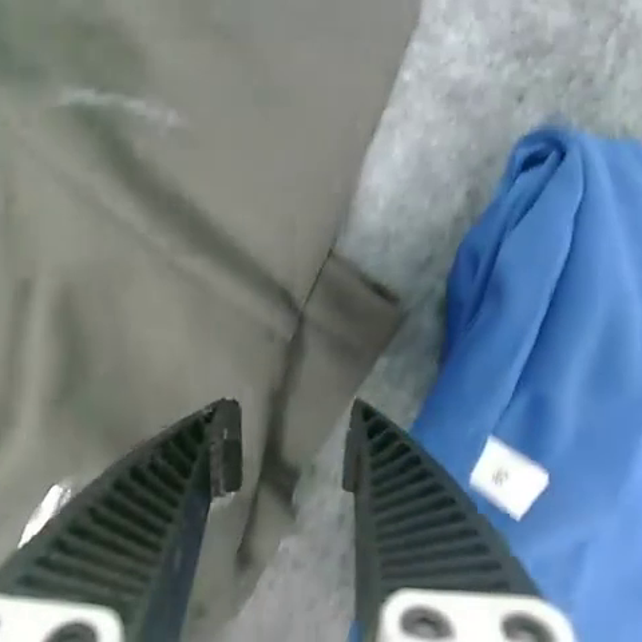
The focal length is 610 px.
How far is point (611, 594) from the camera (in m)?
0.180
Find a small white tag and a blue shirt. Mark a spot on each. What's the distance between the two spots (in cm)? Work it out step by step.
Small white tag: at (506, 476), depth ≈ 16.0 cm
Blue shirt: at (569, 333), depth ≈ 15.1 cm
Difference in the image plane ≈ 4.0 cm
Depth difference = 16.0 − 15.1 = 0.9 cm
Straight-line distance = √(difference in the image plane² + depth difference²) = √(4.0² + 0.9²) = 4.1 cm
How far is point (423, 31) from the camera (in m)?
0.165
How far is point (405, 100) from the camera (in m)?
0.168
